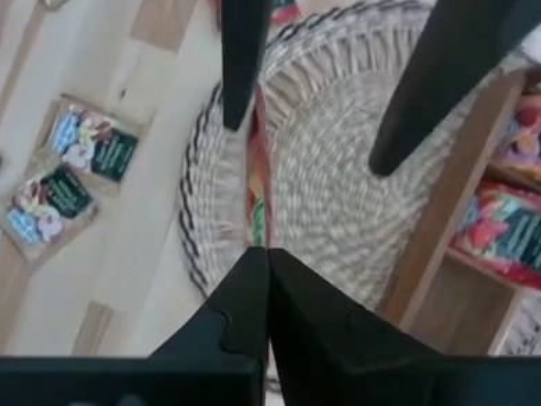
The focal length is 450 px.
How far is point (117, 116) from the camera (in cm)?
38.8
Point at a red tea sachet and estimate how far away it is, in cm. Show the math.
Pixel: (522, 237)
Edges: (503, 276), (540, 196)
Size in pixels = sqrt((540 - 503)^2 + (276 - 196)^2) = 88 px
True size: about 6.6 cm
Depth = focal length * true size / size in pixels = 450 * 6.6 / 88 = 33.8 cm
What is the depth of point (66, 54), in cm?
39.0
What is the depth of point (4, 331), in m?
0.371
